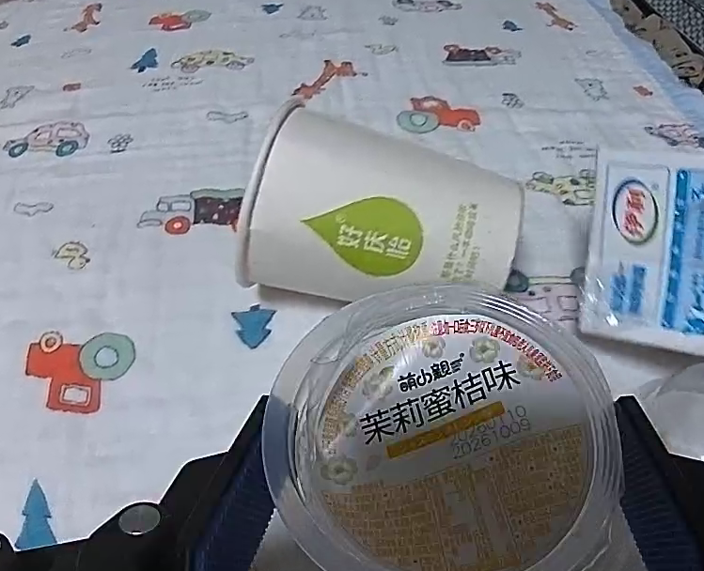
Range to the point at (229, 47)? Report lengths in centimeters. 35.1 cm
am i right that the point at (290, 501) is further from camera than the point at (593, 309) Nope
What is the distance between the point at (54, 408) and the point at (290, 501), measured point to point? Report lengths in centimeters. 12.6 cm
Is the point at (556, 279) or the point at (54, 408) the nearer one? The point at (54, 408)
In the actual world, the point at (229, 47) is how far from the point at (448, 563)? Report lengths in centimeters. 34.2 cm
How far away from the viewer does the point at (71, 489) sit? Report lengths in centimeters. 16.5 cm
